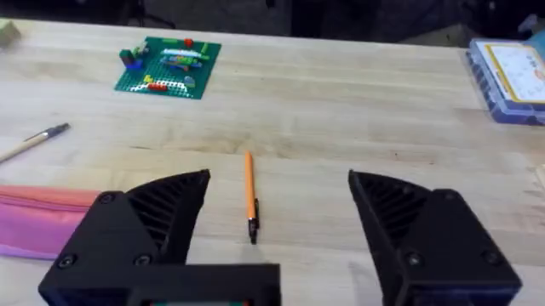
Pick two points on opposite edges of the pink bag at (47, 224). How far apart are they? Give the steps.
True span ≈ 8.9 cm
Edge pixels: (46, 258), (49, 187)
Apparent span = √((49 - 46)² + (258 - 187)²) = 71 px
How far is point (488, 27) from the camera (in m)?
2.168
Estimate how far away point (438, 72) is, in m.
0.613
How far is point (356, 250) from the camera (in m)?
0.407
